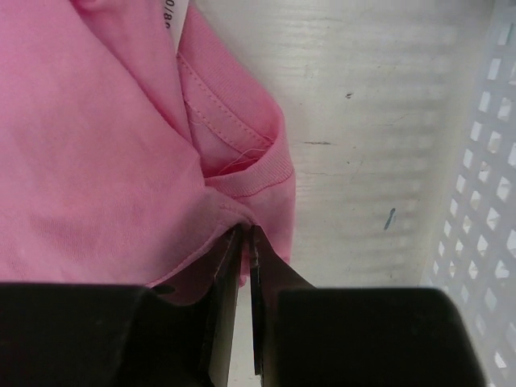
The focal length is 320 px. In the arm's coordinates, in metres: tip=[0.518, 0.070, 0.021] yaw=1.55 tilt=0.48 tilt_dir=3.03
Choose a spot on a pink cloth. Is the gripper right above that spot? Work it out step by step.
Pink cloth: at (139, 149)
Spot straight below the gripper: (244, 233)
Offset right in the picture ≈ -0.042 m
Offset up in the picture ≈ 0.042 m
Picture right, in the arm's axes = (cos(yaw), sin(yaw)) = (cos(1.55), sin(1.55)) = (0.021, 1.000)
Picture up, in the arm's axes = (-sin(yaw), cos(yaw)) = (-1.000, 0.021)
Move = offset right · picture right + offset up · picture up = -0.042 · (0.021, 1.000) + 0.042 · (-1.000, 0.021) = (-0.043, -0.041) m
Target = tip + move = (0.518, 0.070) + (-0.043, -0.041) = (0.475, 0.029) m
Length of the move = √((-0.043)² + (-0.041)²) = 0.059 m
Lined up (within 0.02 m)? 0.059 ≥ 0.02, so no
